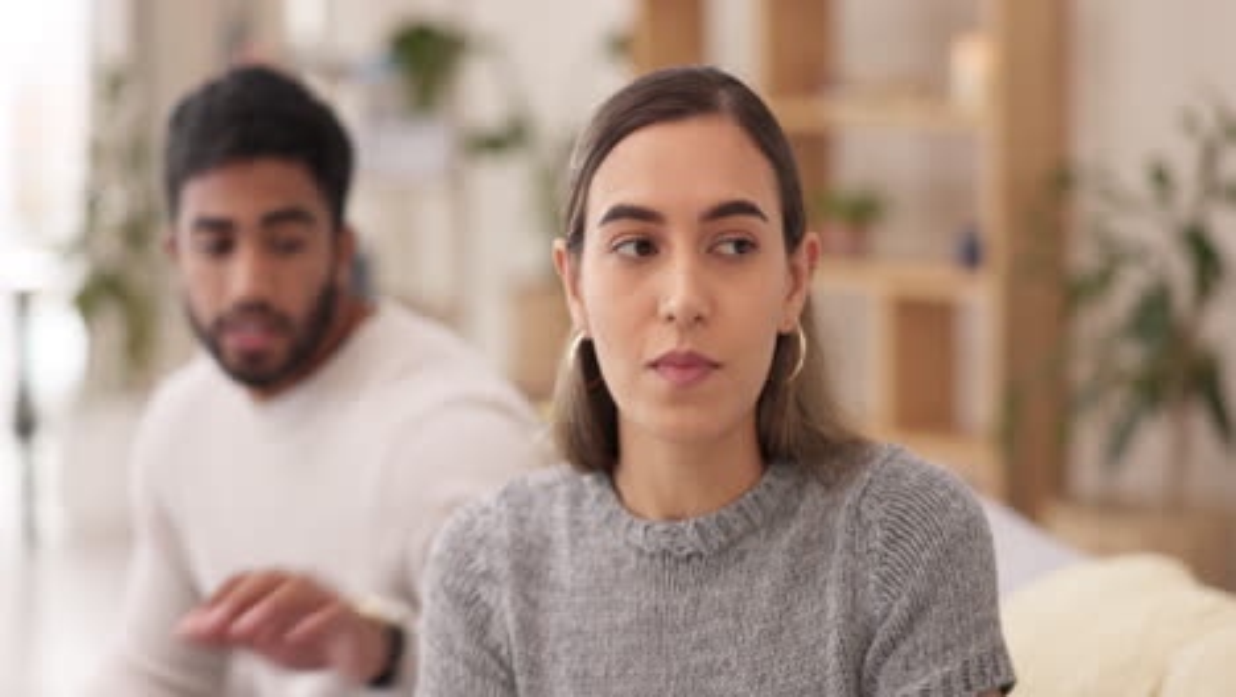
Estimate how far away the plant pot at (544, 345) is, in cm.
497.3
